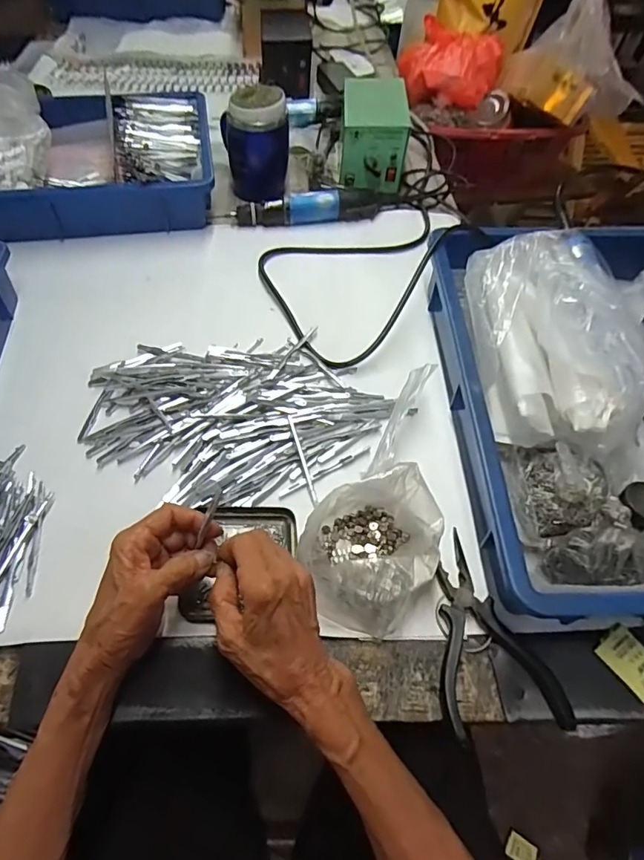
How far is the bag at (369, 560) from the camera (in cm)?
38.5
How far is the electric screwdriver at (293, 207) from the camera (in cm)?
67.6
